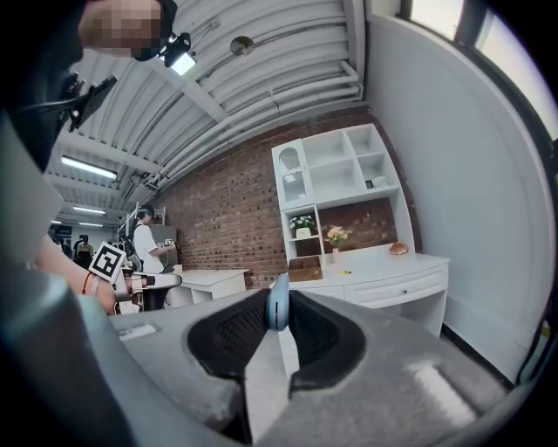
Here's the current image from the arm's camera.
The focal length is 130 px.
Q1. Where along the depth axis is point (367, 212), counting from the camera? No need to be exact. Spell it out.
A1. one thousand one hundred forty-six millimetres

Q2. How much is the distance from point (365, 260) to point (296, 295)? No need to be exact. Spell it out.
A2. one thousand seventy millimetres

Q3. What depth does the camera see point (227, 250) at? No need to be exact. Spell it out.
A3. one thousand six hundred sixty-two millimetres

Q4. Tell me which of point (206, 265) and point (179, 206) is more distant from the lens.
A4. point (179, 206)

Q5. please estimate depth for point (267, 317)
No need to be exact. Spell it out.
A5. ninety-four millimetres

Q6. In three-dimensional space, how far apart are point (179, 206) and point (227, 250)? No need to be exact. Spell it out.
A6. one thousand five hundred twenty-one millimetres

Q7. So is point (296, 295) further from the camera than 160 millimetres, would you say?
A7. no

